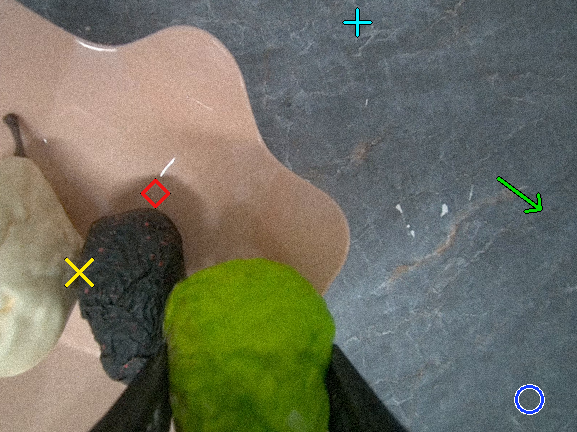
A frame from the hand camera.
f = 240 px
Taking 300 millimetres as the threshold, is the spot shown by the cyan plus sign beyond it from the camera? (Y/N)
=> N
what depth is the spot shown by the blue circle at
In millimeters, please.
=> Looks like 279 millimetres.
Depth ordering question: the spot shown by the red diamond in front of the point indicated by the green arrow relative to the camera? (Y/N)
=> Y
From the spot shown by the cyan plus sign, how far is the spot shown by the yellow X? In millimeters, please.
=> roughly 249 millimetres
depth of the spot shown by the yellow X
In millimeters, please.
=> The depth is 94 millimetres.
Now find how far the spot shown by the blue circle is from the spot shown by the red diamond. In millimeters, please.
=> I get 391 millimetres.
